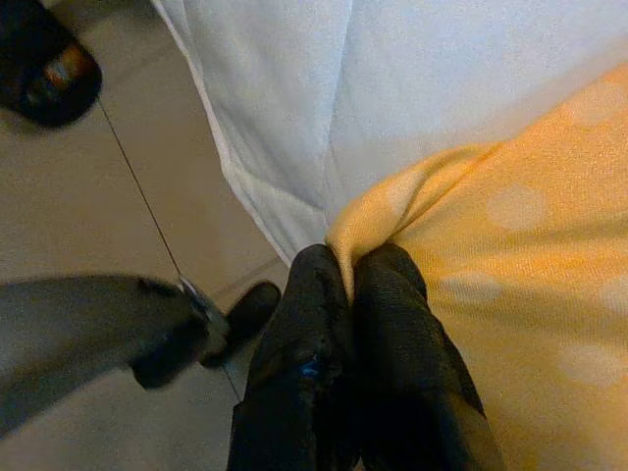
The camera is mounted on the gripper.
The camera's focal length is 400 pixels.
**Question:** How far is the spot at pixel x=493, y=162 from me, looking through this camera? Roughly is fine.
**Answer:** 4 in

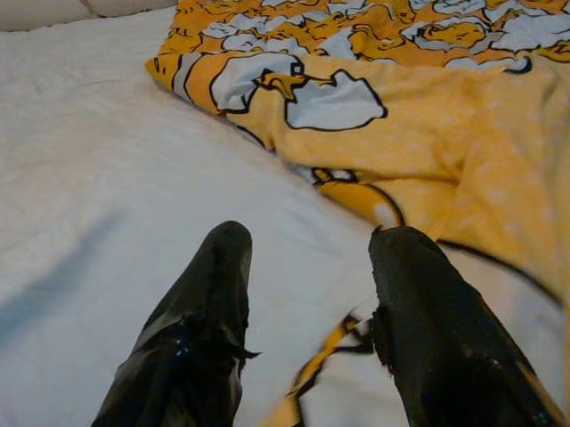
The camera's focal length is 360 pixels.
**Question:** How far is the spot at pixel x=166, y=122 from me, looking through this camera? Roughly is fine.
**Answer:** 19 in

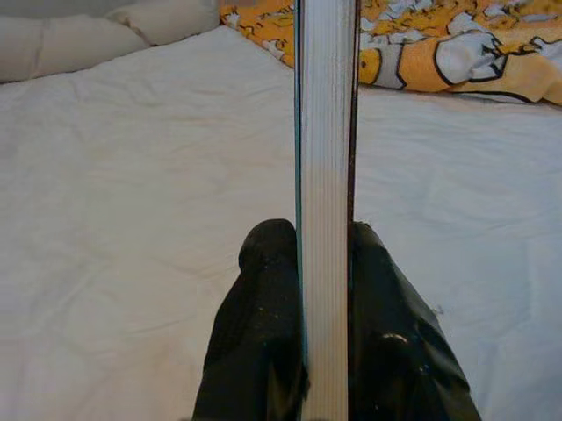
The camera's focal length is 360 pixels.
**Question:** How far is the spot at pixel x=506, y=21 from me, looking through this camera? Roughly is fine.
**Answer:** 29 in

